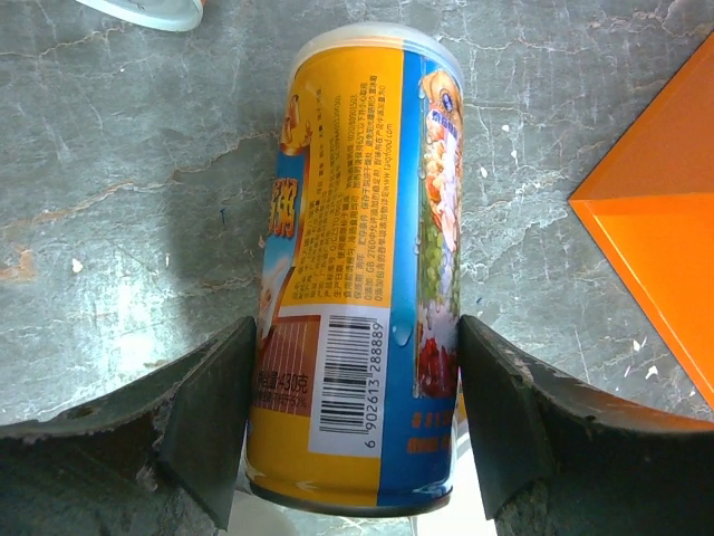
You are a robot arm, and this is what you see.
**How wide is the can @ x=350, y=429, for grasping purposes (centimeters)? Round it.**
~6 cm

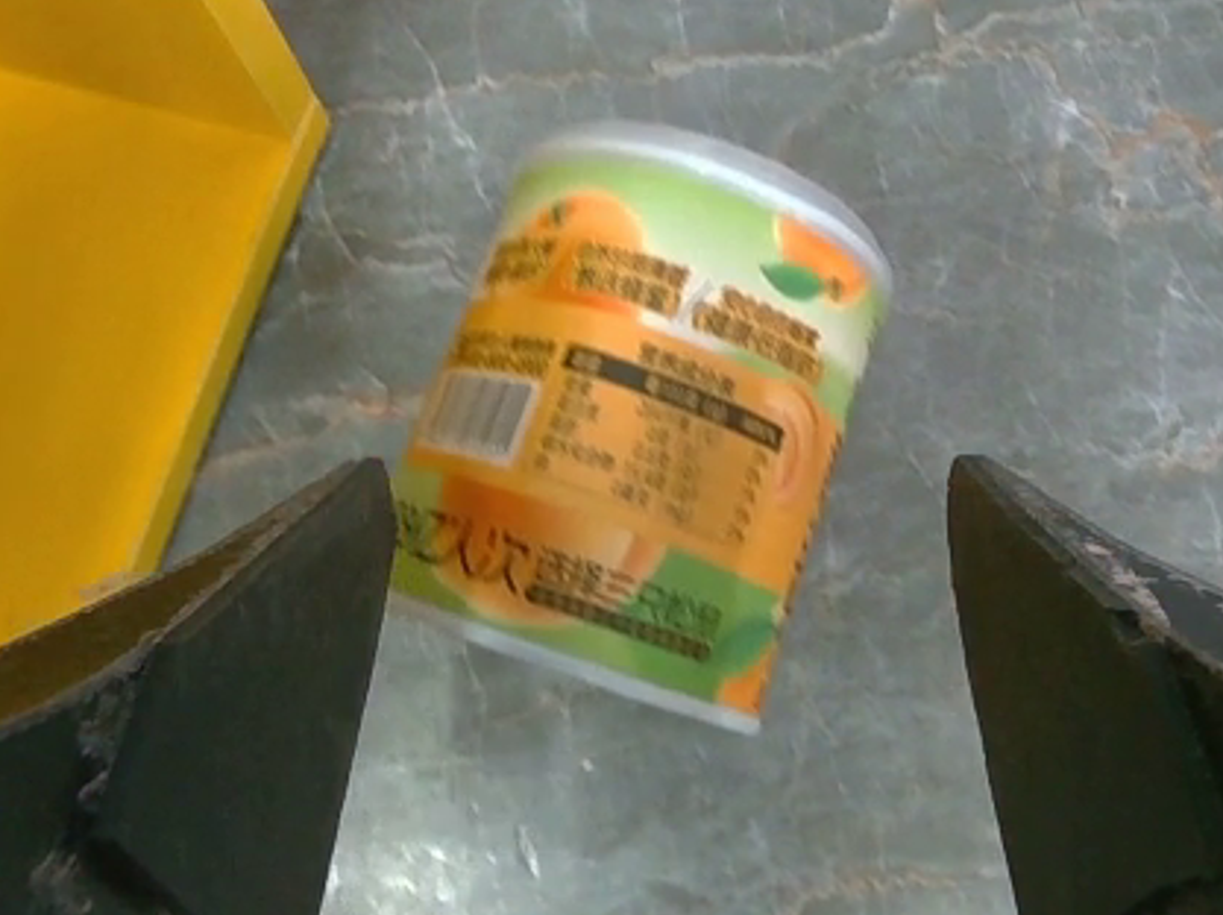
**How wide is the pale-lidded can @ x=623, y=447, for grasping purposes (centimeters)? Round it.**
~7 cm

